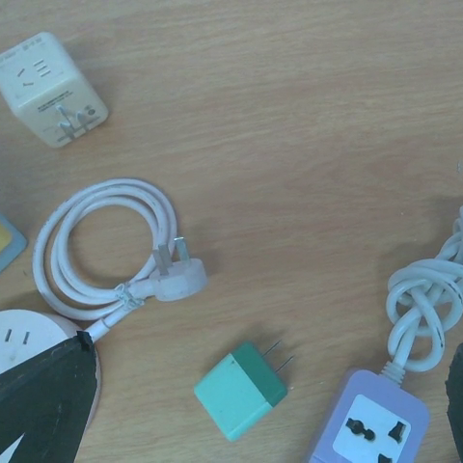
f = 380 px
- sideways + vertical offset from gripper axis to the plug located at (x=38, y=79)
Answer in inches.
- Left by 6.7 inches, up by 2.0 inches.
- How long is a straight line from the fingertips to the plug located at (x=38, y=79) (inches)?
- 11.2 inches.
